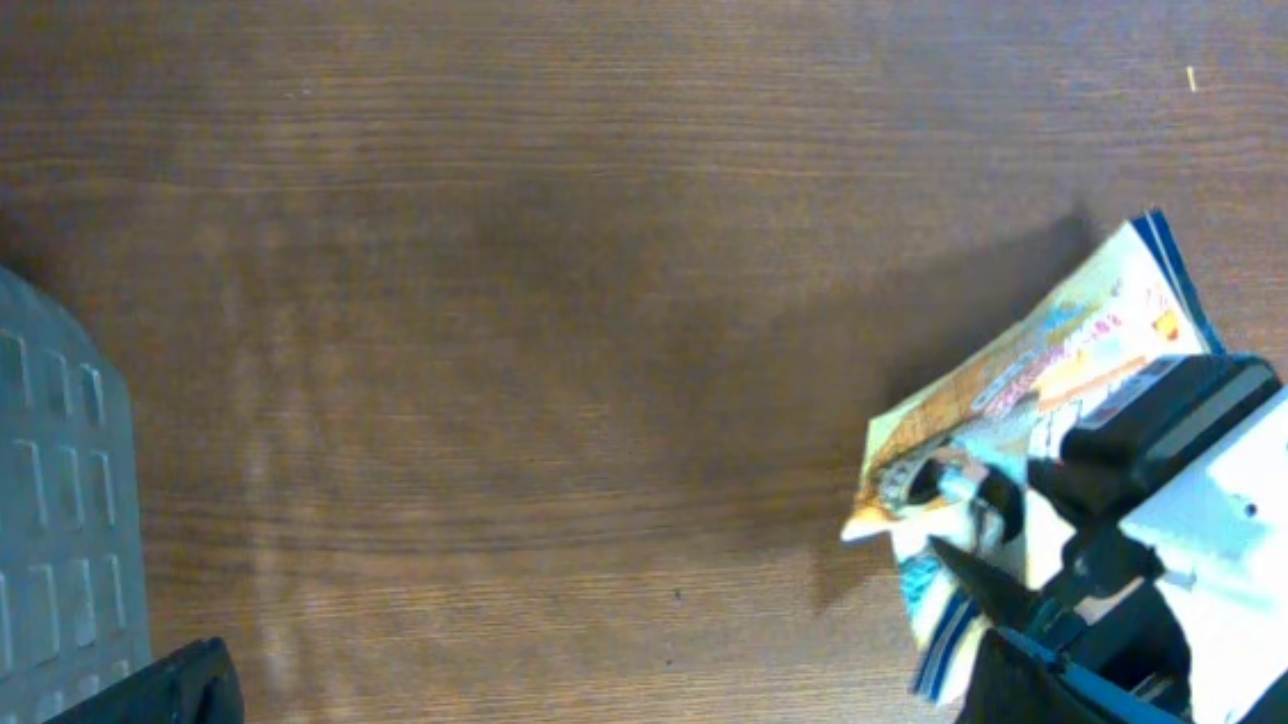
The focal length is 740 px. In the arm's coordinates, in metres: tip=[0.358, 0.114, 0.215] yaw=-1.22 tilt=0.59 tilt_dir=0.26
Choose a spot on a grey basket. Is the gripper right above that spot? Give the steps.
Grey basket: at (10, 581)
Spot straight below the gripper: (572, 561)
Error right in the picture ≈ -0.165 m
Error up in the picture ≈ -0.001 m
Picture right, in the arm's axes = (cos(yaw), sin(yaw)) = (cos(-1.22), sin(-1.22)) = (0.344, -0.939)
Picture up, in the arm's axes = (-sin(yaw), cos(yaw)) = (0.939, 0.344)
Move = error right × picture right + error up × picture up = -0.165 × (0.344, -0.939) + (-0.001) × (0.939, 0.344) = (-0.058, 0.155) m
New position = tip + move = (0.358, 0.114) + (-0.058, 0.155) = (0.300, 0.269) m
Length of the move = √((-0.058)² + 0.155²) = 0.165 m
Lined up (within 0.02 m)? 0.165 ≥ 0.02, so no
